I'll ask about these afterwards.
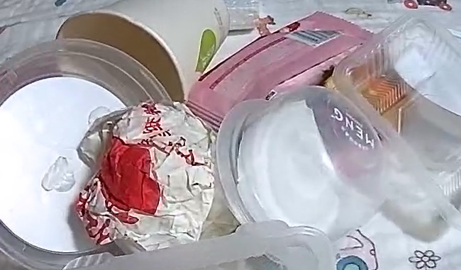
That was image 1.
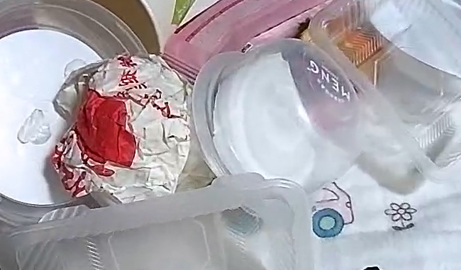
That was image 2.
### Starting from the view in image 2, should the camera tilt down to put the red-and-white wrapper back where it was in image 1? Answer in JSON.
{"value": "no"}

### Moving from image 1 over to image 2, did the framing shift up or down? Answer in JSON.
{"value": "down"}

